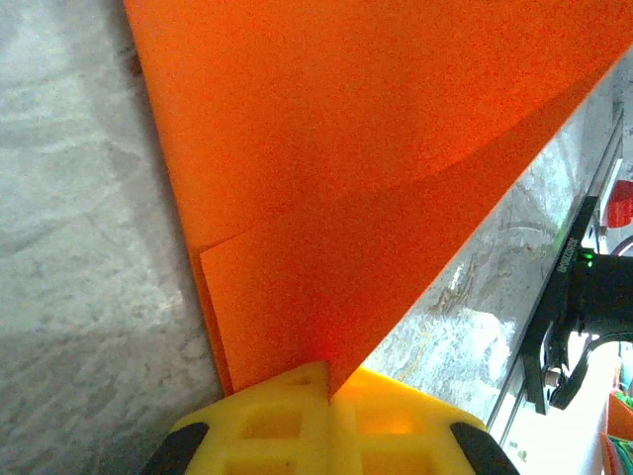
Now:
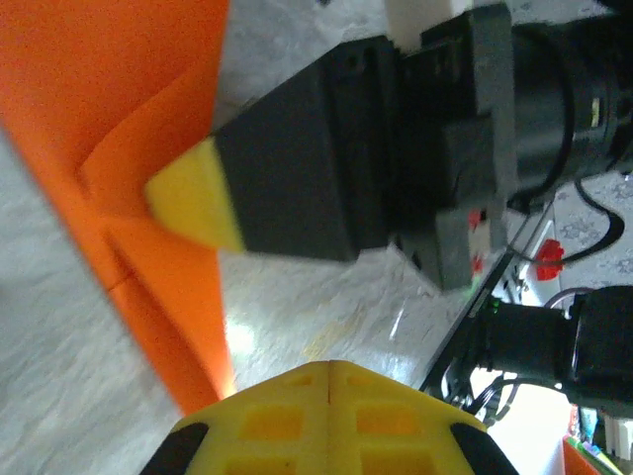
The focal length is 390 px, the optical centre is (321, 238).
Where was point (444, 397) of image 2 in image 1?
[541, 367]
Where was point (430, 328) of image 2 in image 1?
[528, 286]
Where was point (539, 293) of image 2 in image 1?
[607, 241]
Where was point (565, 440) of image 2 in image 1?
[612, 395]
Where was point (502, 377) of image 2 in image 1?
[591, 338]
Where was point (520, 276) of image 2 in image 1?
[600, 223]
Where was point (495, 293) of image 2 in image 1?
[583, 243]
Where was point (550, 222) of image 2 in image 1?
[619, 160]
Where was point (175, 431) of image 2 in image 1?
on the gripper
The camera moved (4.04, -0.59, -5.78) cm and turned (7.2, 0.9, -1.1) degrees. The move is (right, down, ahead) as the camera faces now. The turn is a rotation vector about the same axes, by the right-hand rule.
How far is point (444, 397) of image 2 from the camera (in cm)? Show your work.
Same point in image 1: (541, 367)
Lens distortion: small
Corrected for the turn = (541, 367) rotated by (-7.2, -0.9, 1.1) degrees = (541, 427)
Shift in x = 541 - 444 = 97 px
Pixels from centre = 541 - 321 = 220 px
Depth = (focal length * move right - pixels from centre * move ahead) / shift = (390 * 4.04 - 220 * (-5.78)) / 97 = (1575.6 - (-1271.6)) / 97 = 2847.2 / 97 = 29.4 cm
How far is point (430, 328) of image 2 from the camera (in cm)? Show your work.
Same point in image 1: (528, 286)
Lens distortion: small
Corrected for the turn = (528, 286) rotated by (-7.2, -0.9, 1.1) degrees = (524, 340)
Shift in x = 524 - 430 = 94 px
Pixels from centre = 524 - 321 = 203 px
Depth = (focal length * move right - pixels from centre * move ahead) / shift = (390 * 4.04 - 203 * (-5.78)) / 94 = (1575.6 - (-1173.34)) / 94 = 2748.94 / 94 = 29.2 cm
